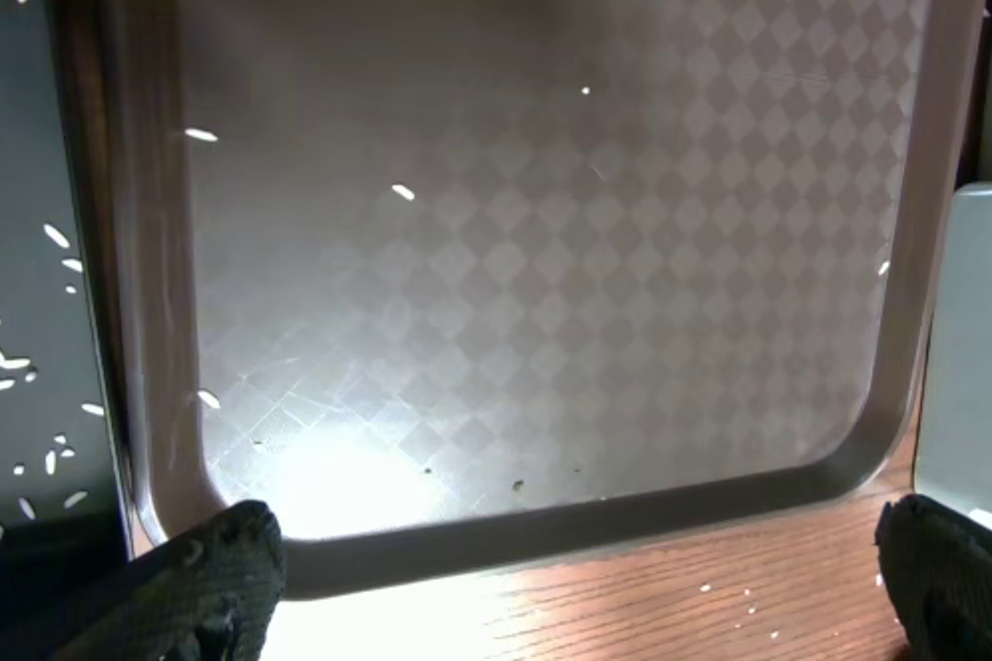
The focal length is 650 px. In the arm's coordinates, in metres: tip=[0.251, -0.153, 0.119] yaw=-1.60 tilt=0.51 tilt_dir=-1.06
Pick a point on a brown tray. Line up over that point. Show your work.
Brown tray: pixel (560, 359)
Spot straight below the gripper: (405, 336)
Gap right in the image ≈ 0.053 m
Gap up in the image ≈ -0.013 m
Image right, in the arm's axes = (cos(yaw), sin(yaw)) = (cos(-1.60), sin(-1.60)) = (-0.029, -1.000)
Image up, in the arm's axes = (-sin(yaw), cos(yaw)) = (1.000, -0.029)
Move = gap right * image right + gap up * image up = 0.053 * (-0.029, -1.000) + (-0.013) * (1.000, -0.029) = (-0.015, -0.053) m
Target = tip + move = (0.251, -0.153) + (-0.015, -0.053) = (0.236, -0.206) m
Length of the move = sqrt((-0.015)^2 + (-0.053)^2) = 0.055 m
Lined up to begin with (within 0.02 m)? 0.055 >= 0.02, so no
